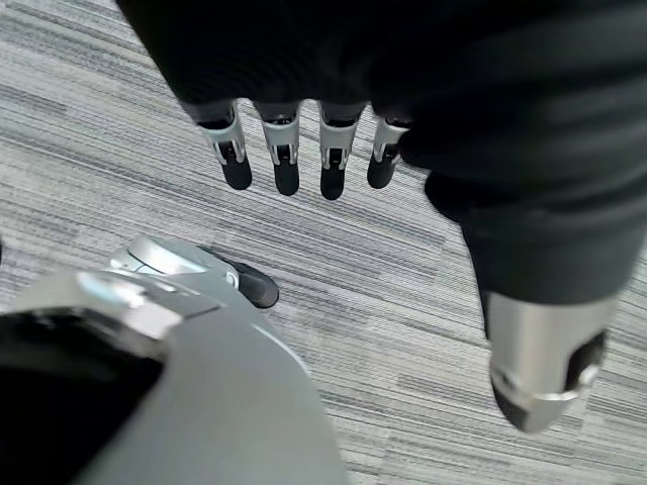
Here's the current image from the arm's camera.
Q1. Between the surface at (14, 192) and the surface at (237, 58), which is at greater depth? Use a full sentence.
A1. In terms of distance to the camera, between the surface at (14, 192) and the surface at (237, 58) the larger belongs to the surface at (14, 192).

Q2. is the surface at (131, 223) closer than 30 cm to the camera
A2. No

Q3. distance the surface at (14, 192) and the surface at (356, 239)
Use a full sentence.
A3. distance from the surface at (14, 192) to the surface at (356, 239) is roughly 58.1 cm

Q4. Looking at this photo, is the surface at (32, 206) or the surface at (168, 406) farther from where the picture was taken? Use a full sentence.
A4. Comparing the surface at (168, 406) and the surface at (32, 206), the more distant object is the surface at (32, 206).

